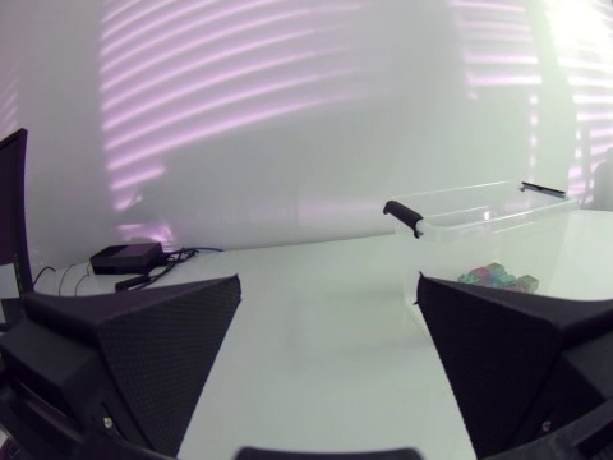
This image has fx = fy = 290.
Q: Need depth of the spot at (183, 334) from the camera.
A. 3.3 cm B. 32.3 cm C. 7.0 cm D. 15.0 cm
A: C.
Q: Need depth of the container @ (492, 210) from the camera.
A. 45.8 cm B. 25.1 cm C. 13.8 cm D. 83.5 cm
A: A.
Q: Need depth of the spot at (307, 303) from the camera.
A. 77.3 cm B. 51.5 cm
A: B.
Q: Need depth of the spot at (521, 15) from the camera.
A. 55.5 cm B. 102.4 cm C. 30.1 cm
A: A.
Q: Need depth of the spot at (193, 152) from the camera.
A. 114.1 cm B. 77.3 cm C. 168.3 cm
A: B.
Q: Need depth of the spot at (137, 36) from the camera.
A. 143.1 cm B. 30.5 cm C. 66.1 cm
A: C.
